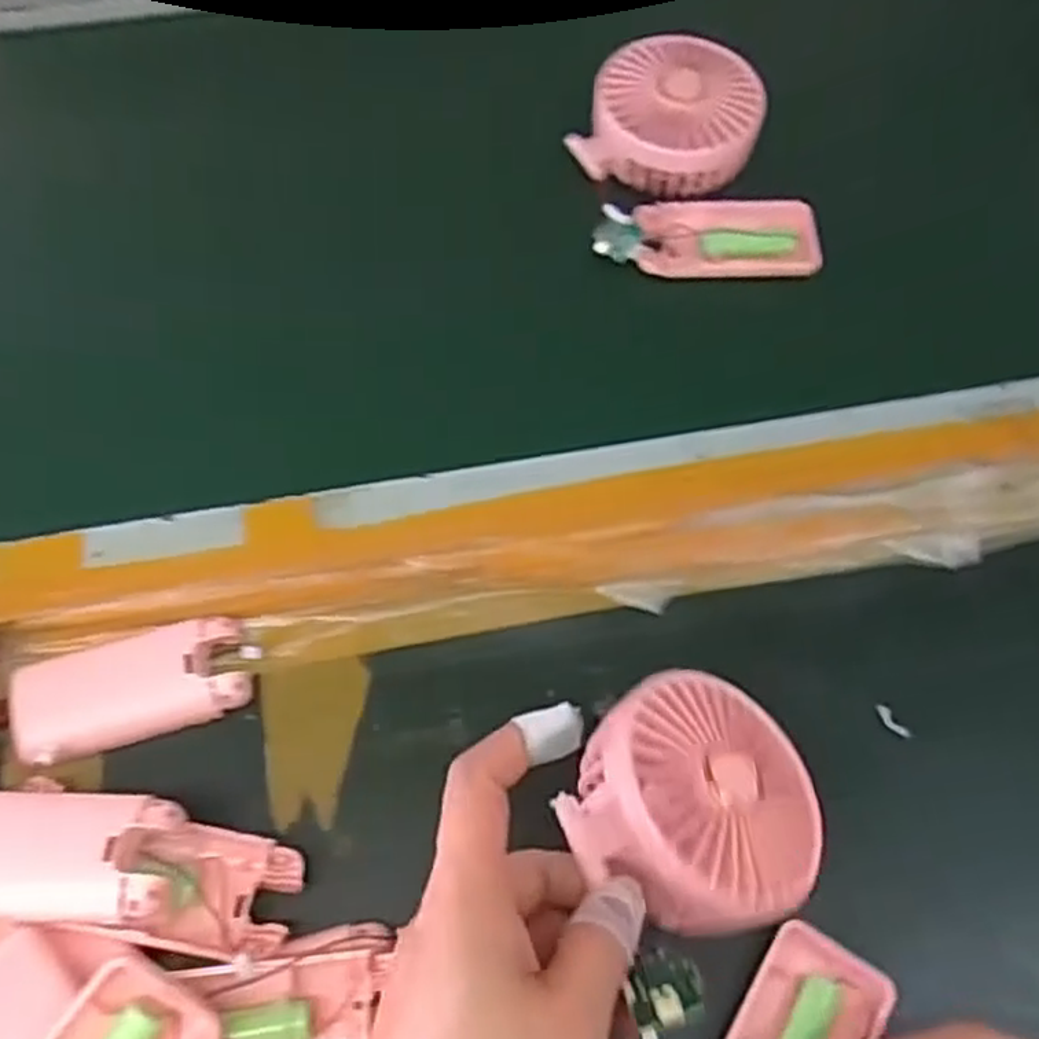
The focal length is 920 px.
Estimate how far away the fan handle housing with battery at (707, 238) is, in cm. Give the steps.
Edge pixels: (592, 243), (819, 238)
Physical size ≈ 12.0 cm
Size in the image = √((819 - 592)² + (243 - 238)²) = 227 px
Distance = focal length · physical size / size in the image = 920 · 12.0 / 227 = 48.6 cm
